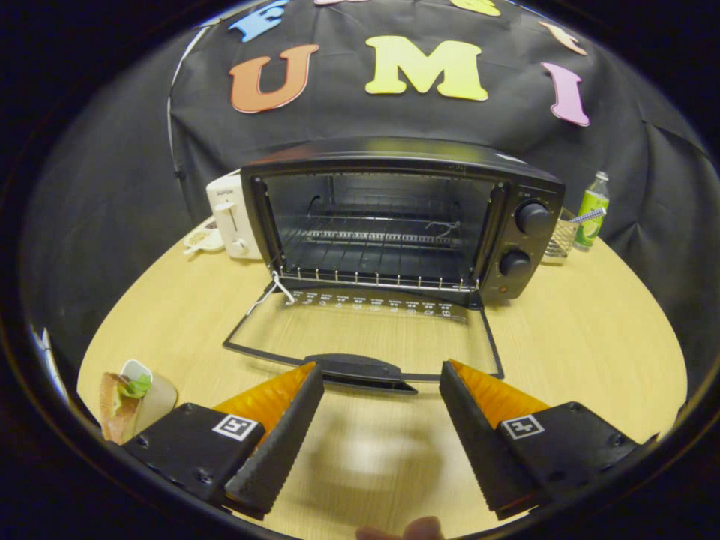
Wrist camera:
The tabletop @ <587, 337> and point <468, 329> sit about 18.0 centimetres from each other.
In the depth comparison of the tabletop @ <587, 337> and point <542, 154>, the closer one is the tabletop @ <587, 337>.
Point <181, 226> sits 76.3 centimetres from the camera.
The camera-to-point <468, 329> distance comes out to 25.6 centimetres.
